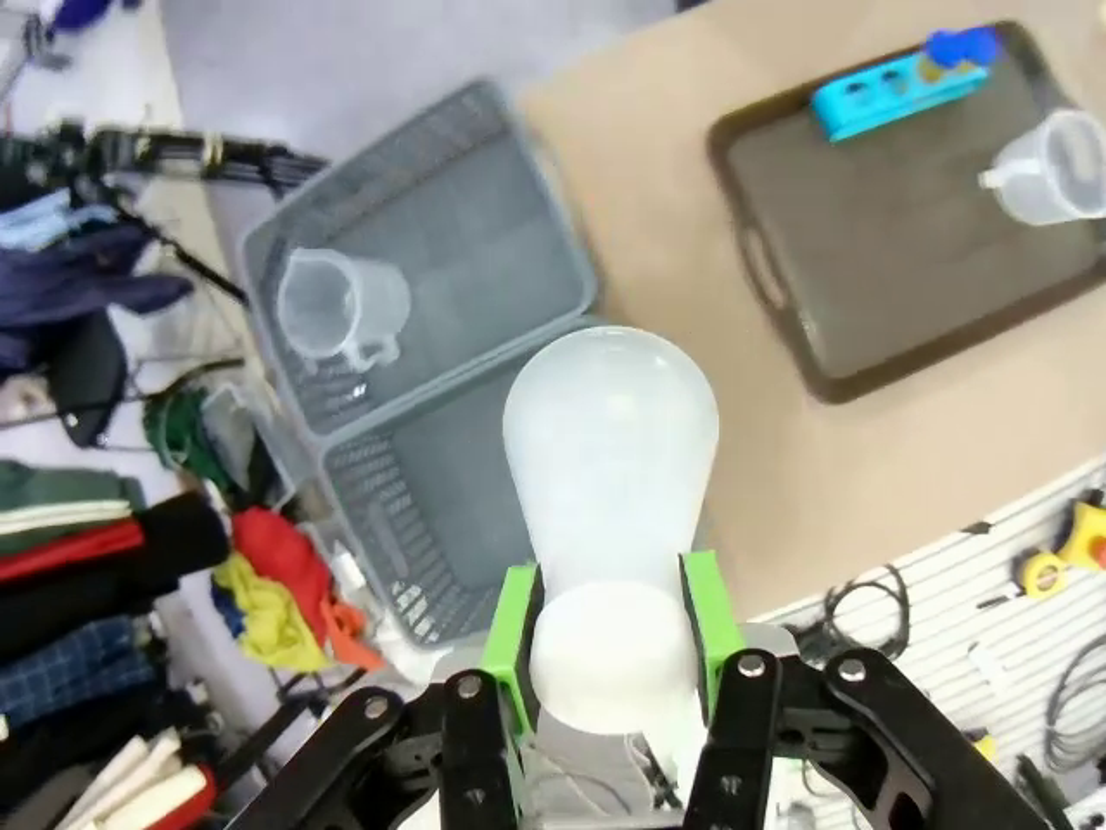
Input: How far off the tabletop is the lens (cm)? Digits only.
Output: 61.0
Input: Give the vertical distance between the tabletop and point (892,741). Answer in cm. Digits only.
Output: 53.3
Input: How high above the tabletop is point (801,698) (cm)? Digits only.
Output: 51.8
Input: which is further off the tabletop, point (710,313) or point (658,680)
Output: point (658,680)
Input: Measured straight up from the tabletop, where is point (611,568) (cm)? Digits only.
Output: 48.0
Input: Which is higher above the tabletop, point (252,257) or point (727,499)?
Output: point (252,257)
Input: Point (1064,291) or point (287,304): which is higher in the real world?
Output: point (287,304)
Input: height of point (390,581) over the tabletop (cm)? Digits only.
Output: 11.4
